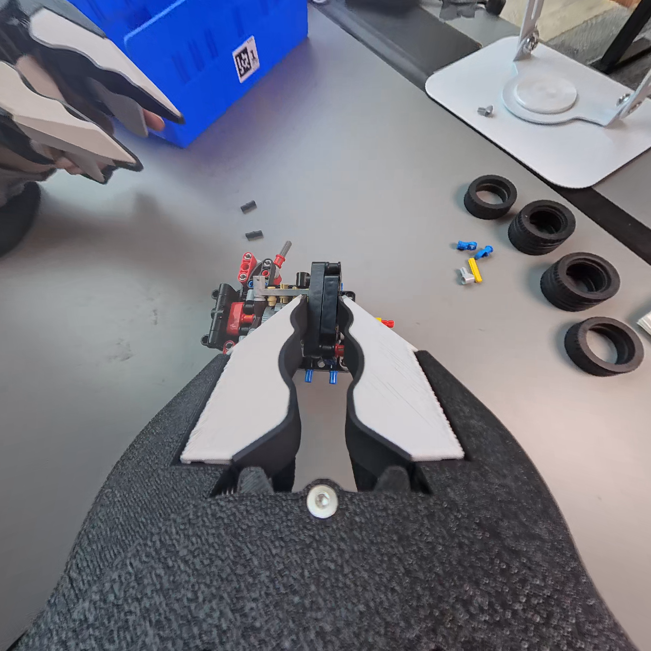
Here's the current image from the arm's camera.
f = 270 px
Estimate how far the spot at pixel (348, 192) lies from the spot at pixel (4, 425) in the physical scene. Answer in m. 0.367 meters.
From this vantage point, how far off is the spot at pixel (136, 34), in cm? 23.1 centimeters.
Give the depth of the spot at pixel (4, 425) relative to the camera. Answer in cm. 22.3 centimeters.
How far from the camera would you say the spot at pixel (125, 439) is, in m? 0.213 meters.
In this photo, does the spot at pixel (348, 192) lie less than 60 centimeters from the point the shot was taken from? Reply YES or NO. YES.
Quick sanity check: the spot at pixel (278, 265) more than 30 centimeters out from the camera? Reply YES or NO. NO.
